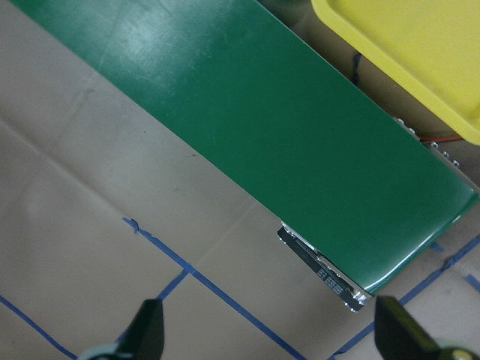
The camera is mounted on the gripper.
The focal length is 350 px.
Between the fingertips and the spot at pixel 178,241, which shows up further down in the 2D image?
the fingertips
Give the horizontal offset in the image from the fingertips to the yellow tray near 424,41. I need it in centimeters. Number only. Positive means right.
18.3
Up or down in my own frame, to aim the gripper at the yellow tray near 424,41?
up
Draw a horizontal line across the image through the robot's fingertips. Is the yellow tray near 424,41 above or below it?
above
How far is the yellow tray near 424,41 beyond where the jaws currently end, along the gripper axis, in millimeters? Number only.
227
